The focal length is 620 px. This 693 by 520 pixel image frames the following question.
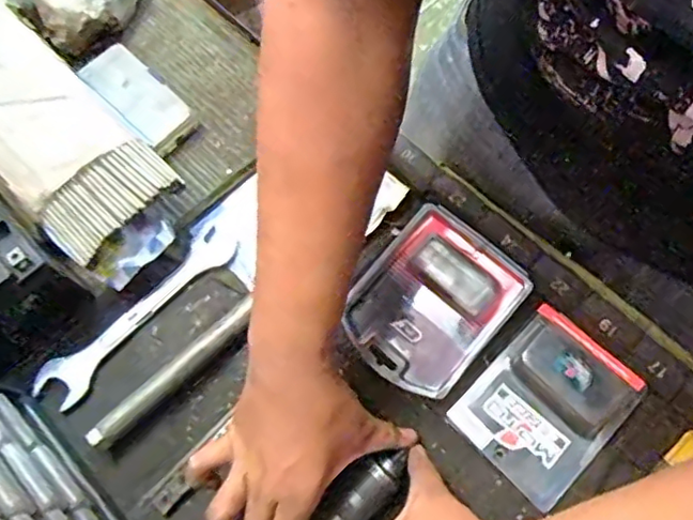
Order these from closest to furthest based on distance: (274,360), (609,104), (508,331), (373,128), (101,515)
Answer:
(609,104)
(373,128)
(274,360)
(101,515)
(508,331)

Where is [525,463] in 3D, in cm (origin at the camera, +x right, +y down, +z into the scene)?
(13.8, 15.6, 47.6)

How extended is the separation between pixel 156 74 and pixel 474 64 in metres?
0.329

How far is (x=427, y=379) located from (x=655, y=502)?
21.5cm

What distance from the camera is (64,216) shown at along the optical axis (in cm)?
51.1

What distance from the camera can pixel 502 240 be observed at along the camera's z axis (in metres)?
0.516

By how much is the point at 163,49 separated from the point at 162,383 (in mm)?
352

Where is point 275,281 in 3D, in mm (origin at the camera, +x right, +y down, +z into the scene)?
(-44, 13, 391)

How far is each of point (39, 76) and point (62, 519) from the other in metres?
0.370

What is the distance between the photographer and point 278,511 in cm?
42.6

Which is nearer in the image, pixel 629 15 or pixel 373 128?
pixel 629 15

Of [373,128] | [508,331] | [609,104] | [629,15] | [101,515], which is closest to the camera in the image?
[629,15]

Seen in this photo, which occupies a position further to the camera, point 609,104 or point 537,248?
point 537,248

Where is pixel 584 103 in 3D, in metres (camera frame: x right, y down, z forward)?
(0.133, -0.088, 0.334)

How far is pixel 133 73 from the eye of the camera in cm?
62.2

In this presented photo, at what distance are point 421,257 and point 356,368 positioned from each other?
0.107 m

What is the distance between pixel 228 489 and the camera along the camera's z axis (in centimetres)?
44.2

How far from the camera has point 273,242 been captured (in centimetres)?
38.2

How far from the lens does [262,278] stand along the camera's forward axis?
396 millimetres

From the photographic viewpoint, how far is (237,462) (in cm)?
44.1

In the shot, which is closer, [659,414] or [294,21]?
[294,21]

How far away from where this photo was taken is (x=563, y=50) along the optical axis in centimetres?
31.4

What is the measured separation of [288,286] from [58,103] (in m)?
0.308
